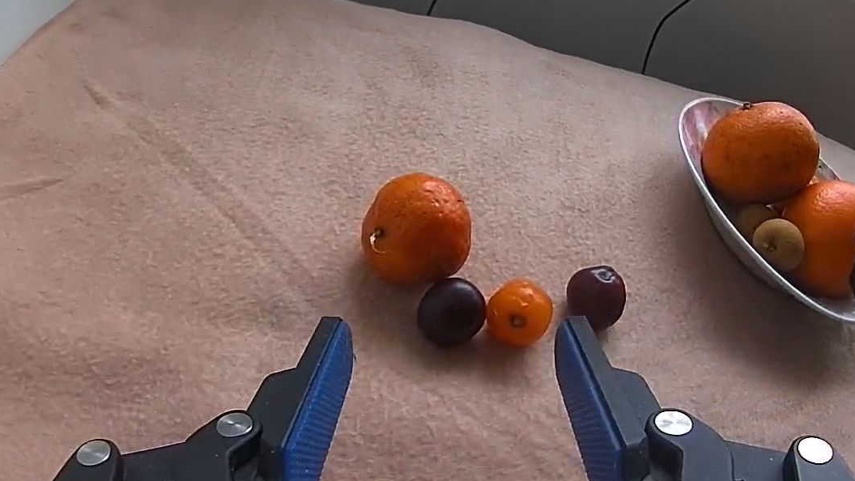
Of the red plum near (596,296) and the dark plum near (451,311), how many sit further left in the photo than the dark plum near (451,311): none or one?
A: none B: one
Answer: A
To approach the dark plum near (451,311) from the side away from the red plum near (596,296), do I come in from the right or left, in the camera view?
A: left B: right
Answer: A
